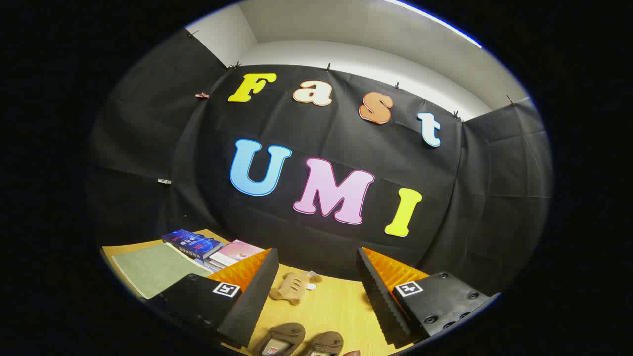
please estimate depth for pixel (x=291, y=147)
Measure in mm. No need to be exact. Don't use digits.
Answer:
eight hundred fifty-one millimetres
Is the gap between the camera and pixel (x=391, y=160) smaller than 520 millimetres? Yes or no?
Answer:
no
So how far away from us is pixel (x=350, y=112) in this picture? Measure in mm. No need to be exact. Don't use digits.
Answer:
eight hundred sixty-nine millimetres
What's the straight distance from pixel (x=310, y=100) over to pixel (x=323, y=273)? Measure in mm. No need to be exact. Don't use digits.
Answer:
one thousand one hundred seventy-six millimetres
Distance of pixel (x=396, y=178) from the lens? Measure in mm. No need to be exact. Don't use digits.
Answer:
eight hundred thirty-eight millimetres
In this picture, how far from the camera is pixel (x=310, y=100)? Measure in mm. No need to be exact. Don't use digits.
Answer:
eight hundred eighty millimetres
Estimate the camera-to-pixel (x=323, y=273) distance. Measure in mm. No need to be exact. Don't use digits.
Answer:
seven hundred ninety millimetres
